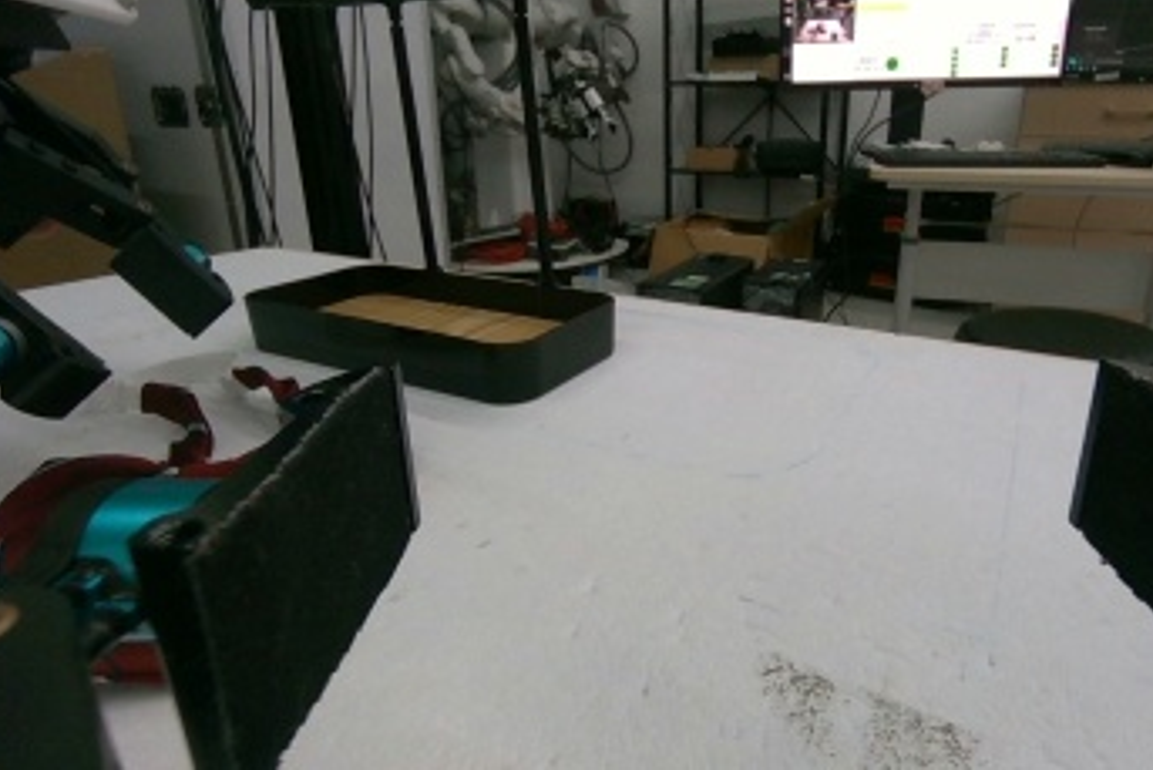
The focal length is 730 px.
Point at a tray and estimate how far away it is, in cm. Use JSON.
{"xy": [542, 341], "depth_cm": 33.6}
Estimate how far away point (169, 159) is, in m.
1.67
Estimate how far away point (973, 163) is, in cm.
140.1
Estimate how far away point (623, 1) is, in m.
2.87
